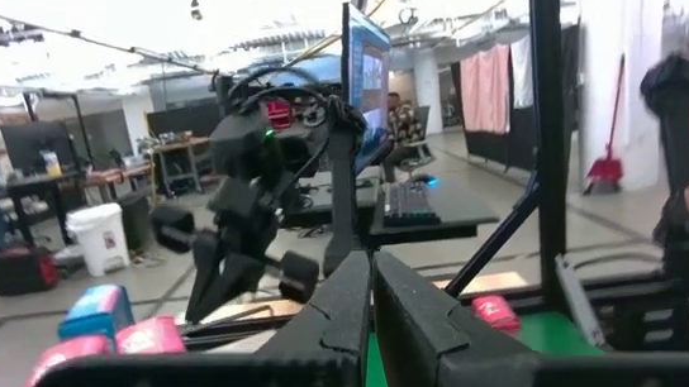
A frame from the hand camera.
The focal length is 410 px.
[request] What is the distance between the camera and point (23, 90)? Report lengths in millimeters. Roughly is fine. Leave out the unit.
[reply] 4661
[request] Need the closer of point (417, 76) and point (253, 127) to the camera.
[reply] point (253, 127)
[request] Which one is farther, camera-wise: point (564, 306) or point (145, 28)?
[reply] point (145, 28)
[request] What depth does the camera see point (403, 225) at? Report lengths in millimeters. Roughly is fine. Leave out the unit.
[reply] 1153
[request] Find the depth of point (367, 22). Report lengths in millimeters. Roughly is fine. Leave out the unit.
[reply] 1192
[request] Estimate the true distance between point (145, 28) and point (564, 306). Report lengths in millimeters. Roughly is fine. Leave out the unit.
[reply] 5069
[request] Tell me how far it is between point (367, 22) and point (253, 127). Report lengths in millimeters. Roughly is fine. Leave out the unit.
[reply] 886
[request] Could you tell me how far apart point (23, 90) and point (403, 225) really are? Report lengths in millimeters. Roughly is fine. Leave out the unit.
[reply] 5420
